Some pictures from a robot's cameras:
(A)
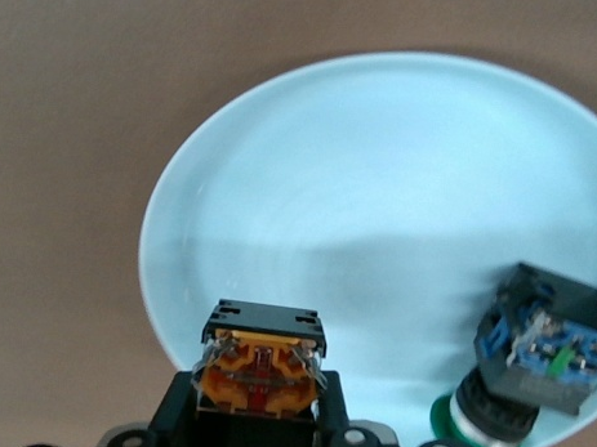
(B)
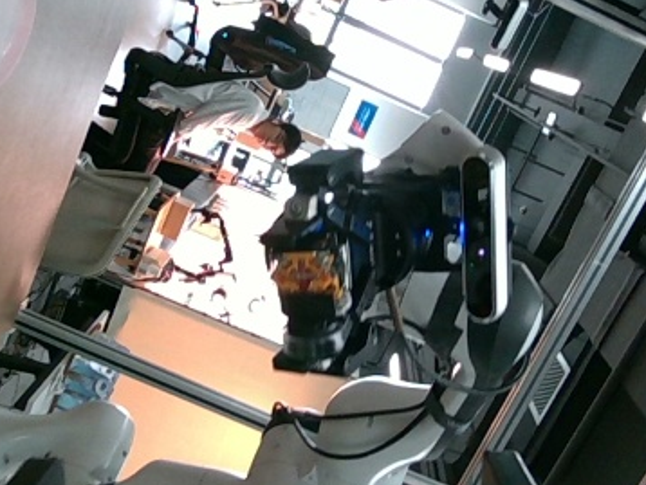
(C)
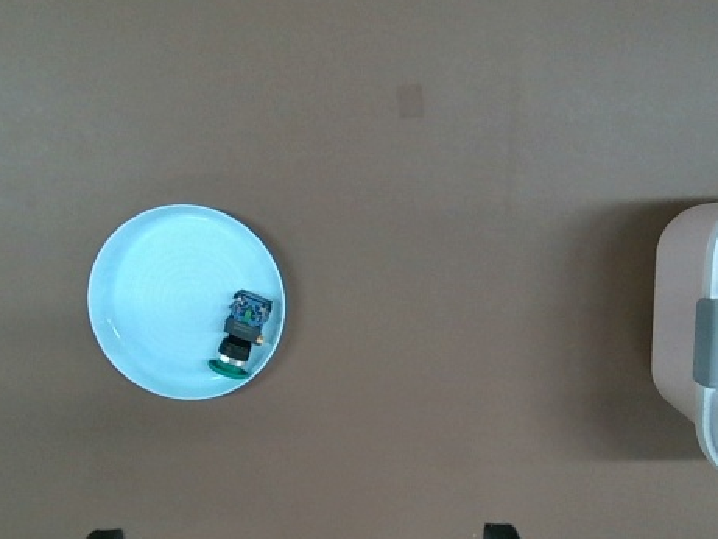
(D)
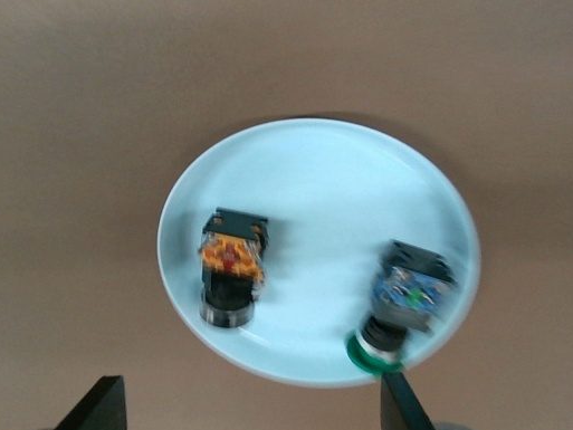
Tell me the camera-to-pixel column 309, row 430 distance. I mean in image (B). Approximately 84.1 cm.
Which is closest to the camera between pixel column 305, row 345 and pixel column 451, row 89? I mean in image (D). It's pixel column 451, row 89.
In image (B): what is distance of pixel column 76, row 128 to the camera 147.4 cm, roughly.
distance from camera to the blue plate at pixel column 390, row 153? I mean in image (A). It's about 16.3 cm away.
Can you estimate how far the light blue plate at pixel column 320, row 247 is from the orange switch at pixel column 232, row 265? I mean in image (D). 5.4 cm
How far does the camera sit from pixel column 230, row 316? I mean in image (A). Close to 14.0 cm.
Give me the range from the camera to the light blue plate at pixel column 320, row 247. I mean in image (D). The camera is 25.9 cm from the light blue plate at pixel column 320, row 247.
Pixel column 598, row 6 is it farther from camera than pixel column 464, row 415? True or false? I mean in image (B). True.
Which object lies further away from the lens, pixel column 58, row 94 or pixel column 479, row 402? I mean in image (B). Probably pixel column 58, row 94.
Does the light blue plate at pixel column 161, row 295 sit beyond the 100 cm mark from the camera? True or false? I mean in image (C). False.
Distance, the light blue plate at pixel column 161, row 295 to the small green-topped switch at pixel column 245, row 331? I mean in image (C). My estimate is 9.3 cm.
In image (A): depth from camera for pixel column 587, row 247 That's 17.0 cm.
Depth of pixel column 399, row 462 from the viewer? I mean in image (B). Depth: 78.1 cm.
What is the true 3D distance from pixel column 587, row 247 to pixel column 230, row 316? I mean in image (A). They're about 12.2 cm apart.
